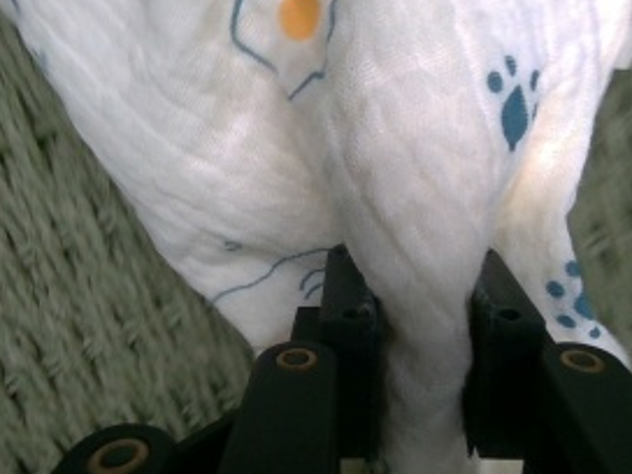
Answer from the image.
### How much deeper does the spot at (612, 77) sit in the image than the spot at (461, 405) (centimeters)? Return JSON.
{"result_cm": 4}

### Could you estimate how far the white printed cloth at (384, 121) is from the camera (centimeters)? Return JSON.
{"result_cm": 8}

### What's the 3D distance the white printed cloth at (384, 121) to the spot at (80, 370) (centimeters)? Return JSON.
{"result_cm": 10}

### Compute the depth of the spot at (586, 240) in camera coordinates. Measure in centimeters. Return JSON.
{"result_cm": 13}

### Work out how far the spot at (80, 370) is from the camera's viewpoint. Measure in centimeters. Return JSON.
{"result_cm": 13}

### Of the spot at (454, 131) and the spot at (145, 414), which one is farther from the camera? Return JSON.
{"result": "spot at (145, 414)"}

